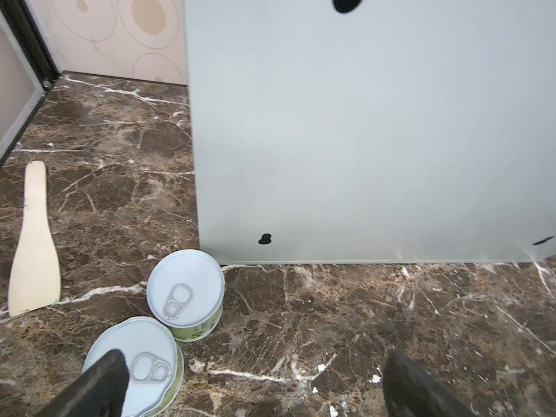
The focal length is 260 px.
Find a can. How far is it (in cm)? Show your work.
Pixel: (186, 285)
Edge pixels: (147, 295), (223, 295)
Span in the image = 223 - 147 = 76 px
Actual span ~ 7.3 cm
Distance from the camera = focal length * actual span / span in the image = 260 * 7.3 / 76 = 25.0 cm
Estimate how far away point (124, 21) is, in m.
0.468
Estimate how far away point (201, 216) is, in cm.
24.6
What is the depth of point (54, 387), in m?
0.250
